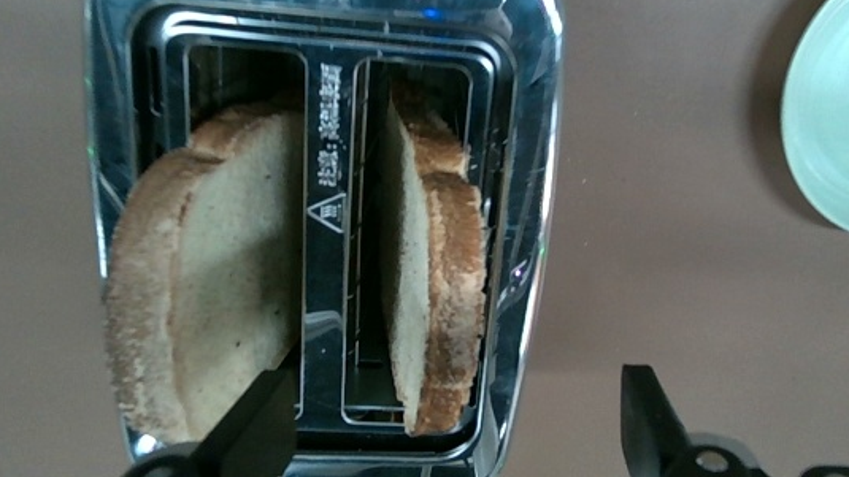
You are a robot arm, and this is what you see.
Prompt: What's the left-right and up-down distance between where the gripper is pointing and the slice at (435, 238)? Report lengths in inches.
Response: Left 0.3 inches and up 1.5 inches.

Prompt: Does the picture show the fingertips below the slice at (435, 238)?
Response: Yes.

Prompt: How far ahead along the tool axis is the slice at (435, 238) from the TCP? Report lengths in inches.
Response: 0.5 inches.

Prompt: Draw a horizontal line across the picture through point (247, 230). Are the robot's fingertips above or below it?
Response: Below.

